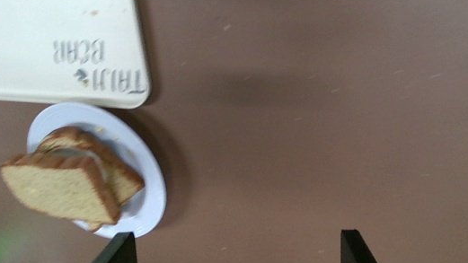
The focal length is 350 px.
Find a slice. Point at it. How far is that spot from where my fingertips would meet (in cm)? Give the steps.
Where the fingertips would meet: at (239, 236), depth ≈ 16.4 cm
Slice: at (59, 187), depth ≈ 44.1 cm
Forward = object depth − fingertip depth = 44.1 − 16.4 = 27.7 cm
Right of the fingertips ≈ -24.9 cm
Down from the fingertips ≈ 3.9 cm
Straight-line distance = √(forward² + right² + down²) = √(27.7² + (-24.9)² + 3.9²) = 37.5 cm
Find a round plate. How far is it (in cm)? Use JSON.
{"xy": [141, 214], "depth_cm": 49.6}
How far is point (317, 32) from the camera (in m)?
0.35
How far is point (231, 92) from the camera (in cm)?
40.8
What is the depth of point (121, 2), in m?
0.40
